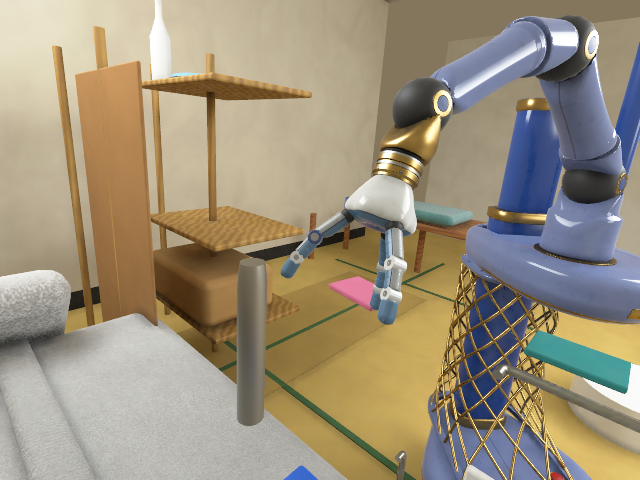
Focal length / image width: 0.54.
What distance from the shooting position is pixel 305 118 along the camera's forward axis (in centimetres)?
328.1

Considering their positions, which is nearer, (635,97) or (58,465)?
(58,465)

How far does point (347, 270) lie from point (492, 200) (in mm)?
2840

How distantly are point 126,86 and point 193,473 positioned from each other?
1071 millimetres

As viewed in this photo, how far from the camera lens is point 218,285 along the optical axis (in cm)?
148.9

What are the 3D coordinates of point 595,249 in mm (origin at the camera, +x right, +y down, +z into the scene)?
(581, 20, 752)

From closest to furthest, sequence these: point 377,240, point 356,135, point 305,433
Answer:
point 305,433, point 356,135, point 377,240

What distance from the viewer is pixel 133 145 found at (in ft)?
3.71

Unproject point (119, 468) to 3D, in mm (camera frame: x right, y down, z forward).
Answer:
(-407, 464, 724)

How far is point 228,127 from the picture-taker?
2730 millimetres

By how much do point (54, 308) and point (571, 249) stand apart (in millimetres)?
1367

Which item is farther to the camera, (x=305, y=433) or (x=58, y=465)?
(x=305, y=433)

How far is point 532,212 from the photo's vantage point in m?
0.98

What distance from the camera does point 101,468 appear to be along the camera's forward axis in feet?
2.37

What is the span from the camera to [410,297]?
8.986 feet

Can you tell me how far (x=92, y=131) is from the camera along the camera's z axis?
137.8cm

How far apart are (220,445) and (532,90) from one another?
514.3 cm

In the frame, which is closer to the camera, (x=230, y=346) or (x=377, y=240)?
(x=230, y=346)

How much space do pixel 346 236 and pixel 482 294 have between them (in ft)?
9.04

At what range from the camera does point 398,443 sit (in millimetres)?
1411

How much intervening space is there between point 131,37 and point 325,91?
1737 millimetres

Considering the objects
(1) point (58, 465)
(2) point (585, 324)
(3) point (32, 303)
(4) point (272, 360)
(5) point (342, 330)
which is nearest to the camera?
(1) point (58, 465)

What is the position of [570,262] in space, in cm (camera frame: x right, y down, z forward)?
(53.4, 4.8, 76.0)
